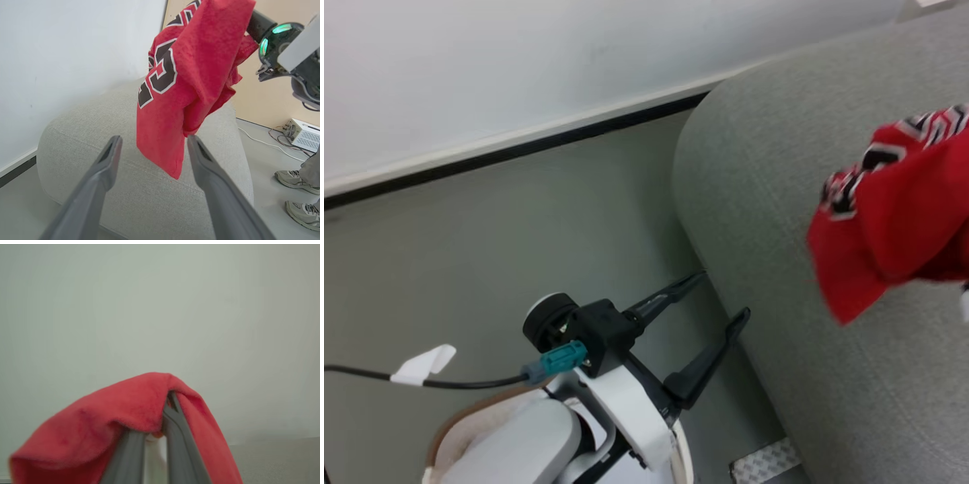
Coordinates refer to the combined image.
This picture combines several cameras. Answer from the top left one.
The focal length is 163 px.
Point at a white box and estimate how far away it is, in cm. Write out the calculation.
Pixel: (304, 133)
Edges: (297, 146), (306, 122)
Span in pixels = √((306 − 297)² + (146 − 122)²) = 26 px
True span ≈ 20.9 cm
Depth = focal length × true span / span in pixels = 163 × 20.9 / 26 = 131.0 cm
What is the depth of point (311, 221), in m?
0.669
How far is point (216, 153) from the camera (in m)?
0.399
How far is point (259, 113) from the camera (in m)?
1.380
